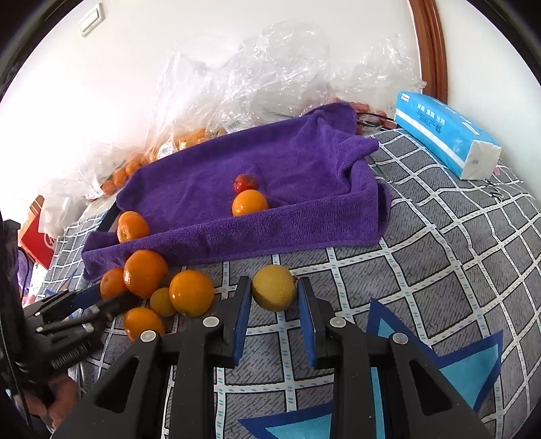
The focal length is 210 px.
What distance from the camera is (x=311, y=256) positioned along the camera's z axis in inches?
6.00

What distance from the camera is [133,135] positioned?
16.31 inches

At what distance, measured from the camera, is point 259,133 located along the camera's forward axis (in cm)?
28.9

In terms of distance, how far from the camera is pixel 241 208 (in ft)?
0.559

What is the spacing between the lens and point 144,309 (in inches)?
4.95

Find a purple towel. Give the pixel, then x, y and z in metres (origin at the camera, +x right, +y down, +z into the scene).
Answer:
[287, 169], at (0.016, -0.072, 0.239)

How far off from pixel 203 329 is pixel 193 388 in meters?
0.028

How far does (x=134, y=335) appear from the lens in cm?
11.2

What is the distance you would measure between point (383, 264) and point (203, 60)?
487 millimetres

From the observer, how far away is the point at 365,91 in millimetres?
303

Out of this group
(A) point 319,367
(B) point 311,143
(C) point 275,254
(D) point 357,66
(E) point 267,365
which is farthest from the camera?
(D) point 357,66

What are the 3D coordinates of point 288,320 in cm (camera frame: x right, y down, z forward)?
(0.9, 5.7, 12.4)

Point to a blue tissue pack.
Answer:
[446, 137]

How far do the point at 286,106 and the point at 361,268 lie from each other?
0.286m

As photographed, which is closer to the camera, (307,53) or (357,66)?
(307,53)

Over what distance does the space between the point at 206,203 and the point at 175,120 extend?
0.256 meters

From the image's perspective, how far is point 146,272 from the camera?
0.143 meters

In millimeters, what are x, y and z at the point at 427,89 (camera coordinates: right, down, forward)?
(385, -356, 326)

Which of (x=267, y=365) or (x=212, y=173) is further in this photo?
(x=212, y=173)

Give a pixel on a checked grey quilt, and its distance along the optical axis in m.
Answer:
(440, 270), 0.107 m
